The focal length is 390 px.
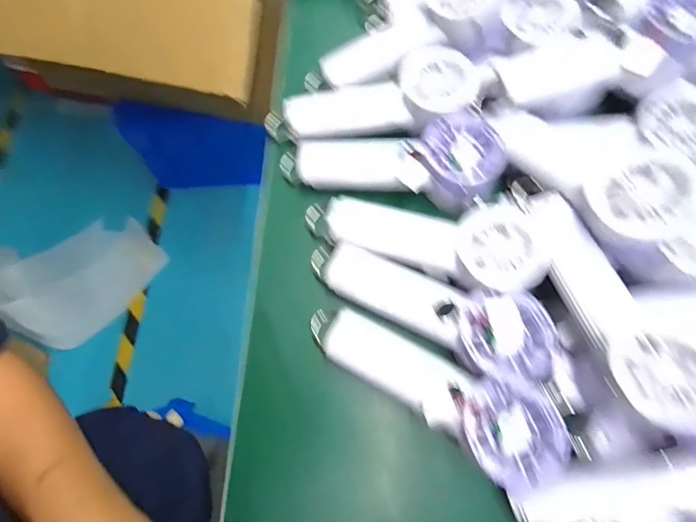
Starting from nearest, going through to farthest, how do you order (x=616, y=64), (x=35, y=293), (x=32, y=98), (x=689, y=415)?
(x=689, y=415)
(x=616, y=64)
(x=35, y=293)
(x=32, y=98)

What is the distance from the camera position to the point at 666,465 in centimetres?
24.8

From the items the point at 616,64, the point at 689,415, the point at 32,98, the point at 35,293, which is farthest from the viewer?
the point at 32,98

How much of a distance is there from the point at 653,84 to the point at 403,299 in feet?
0.937

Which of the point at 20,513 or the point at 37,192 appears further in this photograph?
the point at 37,192

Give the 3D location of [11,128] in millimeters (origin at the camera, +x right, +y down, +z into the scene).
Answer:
(-1070, -421, 1239)

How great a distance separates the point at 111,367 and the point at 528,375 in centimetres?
106.1

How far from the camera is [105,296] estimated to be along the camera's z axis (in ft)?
3.372

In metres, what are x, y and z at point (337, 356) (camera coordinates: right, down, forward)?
(-0.008, 0.076, 0.311)

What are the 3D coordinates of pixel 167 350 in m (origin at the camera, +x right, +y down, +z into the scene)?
(-0.476, 0.238, 1.031)

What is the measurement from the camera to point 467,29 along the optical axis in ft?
1.116

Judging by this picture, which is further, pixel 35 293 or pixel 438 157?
pixel 35 293

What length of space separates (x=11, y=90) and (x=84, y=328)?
0.805m

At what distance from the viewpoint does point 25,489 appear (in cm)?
24.7

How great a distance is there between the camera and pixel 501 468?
10.12 inches

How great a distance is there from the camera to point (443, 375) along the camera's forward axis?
0.961 feet

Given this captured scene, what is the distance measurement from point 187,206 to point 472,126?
3.355ft

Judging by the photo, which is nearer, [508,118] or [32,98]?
[508,118]

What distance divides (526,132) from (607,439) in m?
0.262

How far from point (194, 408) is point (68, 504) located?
2.677 feet

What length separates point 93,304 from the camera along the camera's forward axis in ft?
3.335

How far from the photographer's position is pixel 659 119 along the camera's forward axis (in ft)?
1.096

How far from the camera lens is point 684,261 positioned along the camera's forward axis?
29.6 centimetres
